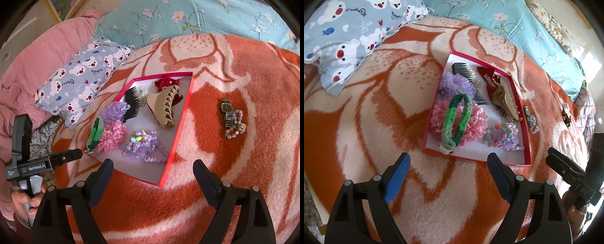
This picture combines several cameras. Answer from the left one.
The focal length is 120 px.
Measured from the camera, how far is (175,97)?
0.873ft

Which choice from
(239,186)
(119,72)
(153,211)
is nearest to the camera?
(239,186)

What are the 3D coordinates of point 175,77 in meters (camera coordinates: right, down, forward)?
(0.067, -0.148, 0.305)

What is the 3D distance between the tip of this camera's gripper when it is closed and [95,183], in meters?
0.072

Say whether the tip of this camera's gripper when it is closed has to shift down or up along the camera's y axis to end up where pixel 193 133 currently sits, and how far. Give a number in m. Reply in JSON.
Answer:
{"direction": "up", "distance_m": 0.027}

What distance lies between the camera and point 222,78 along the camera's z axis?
26.5cm

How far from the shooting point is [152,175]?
0.586 feet

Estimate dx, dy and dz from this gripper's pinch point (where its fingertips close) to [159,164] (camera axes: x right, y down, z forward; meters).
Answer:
(0.011, 0.022, 0.055)

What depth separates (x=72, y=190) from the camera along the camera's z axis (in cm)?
5.9

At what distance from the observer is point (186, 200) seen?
0.143m

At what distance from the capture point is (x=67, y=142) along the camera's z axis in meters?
0.365

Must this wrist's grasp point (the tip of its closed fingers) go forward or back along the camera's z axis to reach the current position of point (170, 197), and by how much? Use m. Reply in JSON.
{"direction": "forward", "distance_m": 0.023}

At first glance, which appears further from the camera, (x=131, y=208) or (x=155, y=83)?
(x=155, y=83)

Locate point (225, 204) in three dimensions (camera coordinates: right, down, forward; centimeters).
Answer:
(4.5, 4.6, 4.9)

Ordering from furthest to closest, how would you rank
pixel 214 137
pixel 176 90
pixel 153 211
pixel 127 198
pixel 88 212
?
pixel 176 90 → pixel 214 137 → pixel 127 198 → pixel 153 211 → pixel 88 212

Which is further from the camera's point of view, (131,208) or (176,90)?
(176,90)

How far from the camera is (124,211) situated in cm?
15.3

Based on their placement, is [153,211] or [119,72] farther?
[119,72]

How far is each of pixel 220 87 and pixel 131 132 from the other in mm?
253

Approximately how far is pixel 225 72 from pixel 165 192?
1.162 feet

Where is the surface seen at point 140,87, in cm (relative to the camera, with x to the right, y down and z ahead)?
(-3.6, -12.3, 33.4)

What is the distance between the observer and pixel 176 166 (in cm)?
17.9

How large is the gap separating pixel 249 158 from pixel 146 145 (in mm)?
173

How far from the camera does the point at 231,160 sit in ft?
0.489

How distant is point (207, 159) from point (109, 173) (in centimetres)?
15.2

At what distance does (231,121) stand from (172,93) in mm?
138

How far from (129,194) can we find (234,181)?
16.8cm
